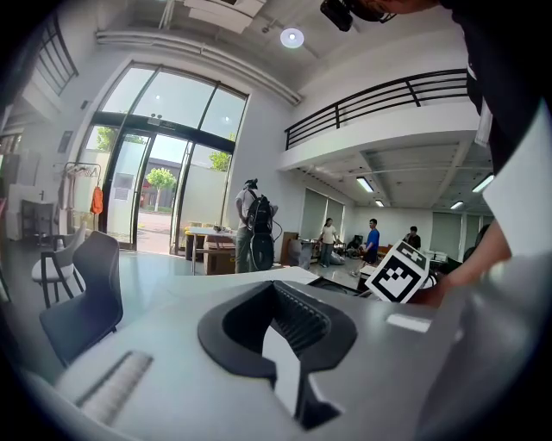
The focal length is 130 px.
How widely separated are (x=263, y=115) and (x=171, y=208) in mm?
3348

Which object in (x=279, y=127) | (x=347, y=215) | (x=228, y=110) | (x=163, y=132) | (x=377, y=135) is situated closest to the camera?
(x=377, y=135)

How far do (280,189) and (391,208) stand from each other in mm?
5054

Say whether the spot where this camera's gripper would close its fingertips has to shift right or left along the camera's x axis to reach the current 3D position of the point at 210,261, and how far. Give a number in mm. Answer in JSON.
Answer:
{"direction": "left", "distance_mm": 1013}

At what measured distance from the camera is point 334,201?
526.0 centimetres

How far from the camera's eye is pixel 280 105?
11.049ft

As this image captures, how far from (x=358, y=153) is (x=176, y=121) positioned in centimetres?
384.9

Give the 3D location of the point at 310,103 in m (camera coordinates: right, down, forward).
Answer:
(1.063, -3.285, 2.935)

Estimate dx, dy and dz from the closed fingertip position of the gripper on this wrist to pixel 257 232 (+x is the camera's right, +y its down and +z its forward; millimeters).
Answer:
(-201, 122, 1497)

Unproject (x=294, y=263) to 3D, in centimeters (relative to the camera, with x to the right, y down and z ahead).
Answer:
(61.0, 129.9, 352.6)

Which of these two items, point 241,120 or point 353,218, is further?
point 353,218

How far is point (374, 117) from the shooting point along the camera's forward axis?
1.453 m

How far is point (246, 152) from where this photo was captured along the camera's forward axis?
2952 mm

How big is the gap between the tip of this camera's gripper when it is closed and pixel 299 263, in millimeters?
3609

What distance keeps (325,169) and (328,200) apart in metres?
1.901

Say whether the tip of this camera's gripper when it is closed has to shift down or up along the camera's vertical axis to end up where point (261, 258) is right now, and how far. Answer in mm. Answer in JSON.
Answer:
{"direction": "down", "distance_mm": 472}

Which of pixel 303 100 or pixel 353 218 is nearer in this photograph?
pixel 303 100

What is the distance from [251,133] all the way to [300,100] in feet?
7.062

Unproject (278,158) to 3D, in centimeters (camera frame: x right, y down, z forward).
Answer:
(14.7, -167.5, 347.3)

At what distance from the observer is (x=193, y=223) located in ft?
8.534

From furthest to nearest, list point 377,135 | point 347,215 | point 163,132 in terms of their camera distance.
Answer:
point 347,215, point 163,132, point 377,135

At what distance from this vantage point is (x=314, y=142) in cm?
249.0

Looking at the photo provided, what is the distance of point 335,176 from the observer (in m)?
3.687

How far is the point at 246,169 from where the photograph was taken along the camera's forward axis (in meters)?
2.993

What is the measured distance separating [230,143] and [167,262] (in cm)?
296.5

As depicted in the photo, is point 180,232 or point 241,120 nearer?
point 180,232

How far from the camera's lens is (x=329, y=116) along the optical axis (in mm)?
2420
